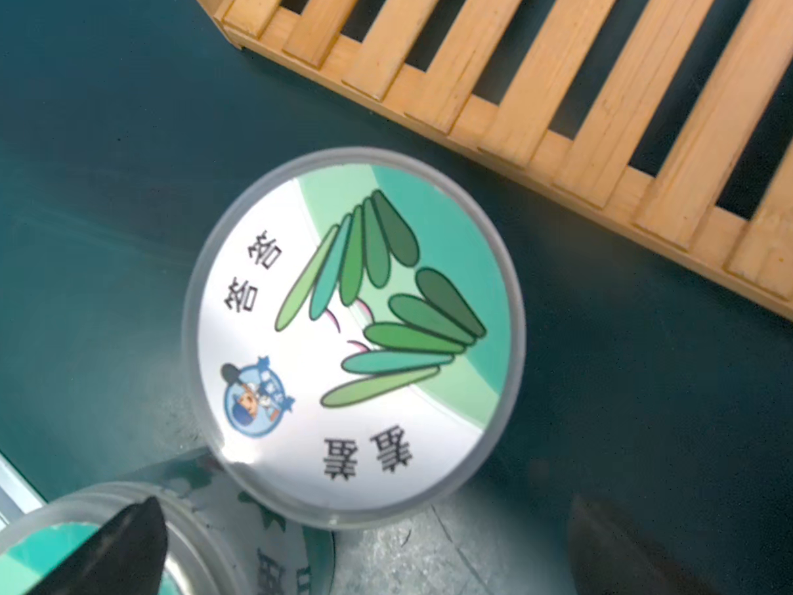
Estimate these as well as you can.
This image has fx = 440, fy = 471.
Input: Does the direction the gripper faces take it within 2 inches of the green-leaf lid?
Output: yes
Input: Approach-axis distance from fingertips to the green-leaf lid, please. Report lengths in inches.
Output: 1.1 inches
